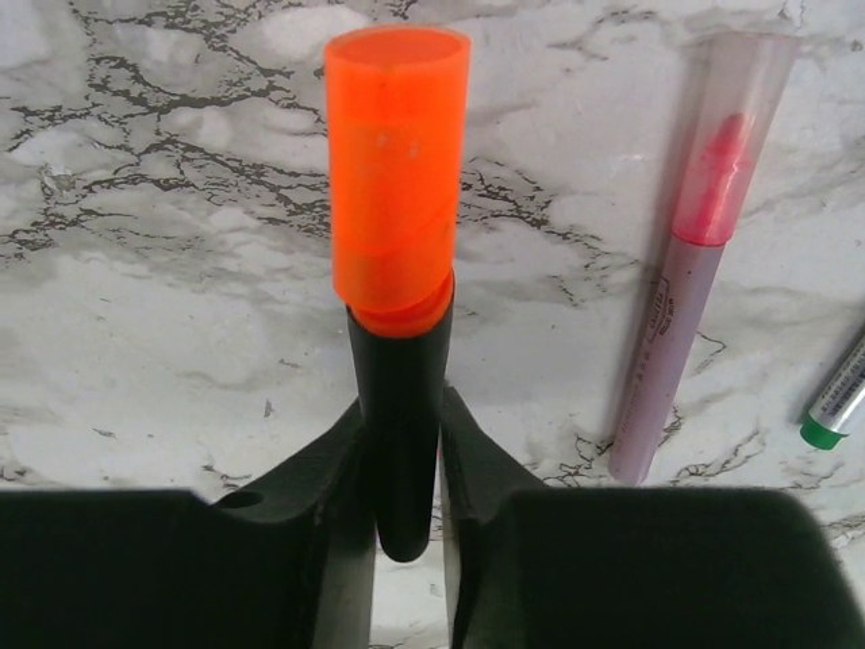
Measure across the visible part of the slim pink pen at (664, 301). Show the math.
Real span: about 10.9 cm
Edges: (611, 455), (759, 34)
Apparent span = sqrt((759 - 611)^2 + (455 - 34)^2) = 446 px
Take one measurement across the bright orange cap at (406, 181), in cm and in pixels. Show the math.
Real span: about 1.5 cm
Edges: (331, 181), (458, 181)
Apparent span = 458 - 331 = 127 px
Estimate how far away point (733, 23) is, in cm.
9.8
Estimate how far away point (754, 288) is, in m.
0.128
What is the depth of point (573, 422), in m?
0.155
